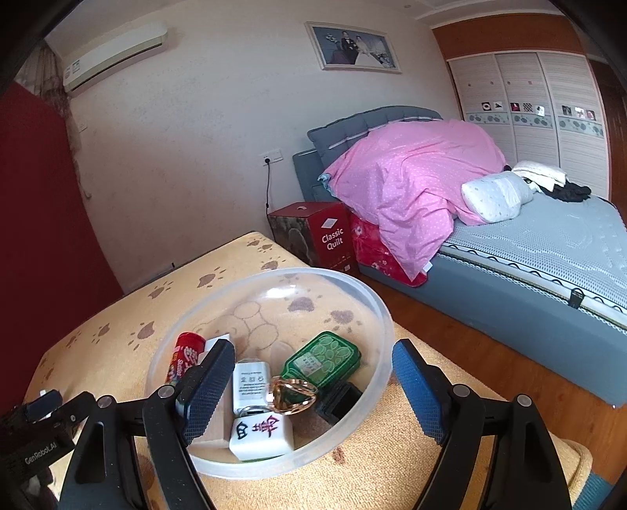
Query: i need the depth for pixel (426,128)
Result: 1237 mm
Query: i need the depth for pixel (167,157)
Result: 1241 mm
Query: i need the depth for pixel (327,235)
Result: 1379 mm
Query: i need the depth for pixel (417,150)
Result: 1022 mm
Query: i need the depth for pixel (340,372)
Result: 162 mm
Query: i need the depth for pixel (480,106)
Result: 2127 mm
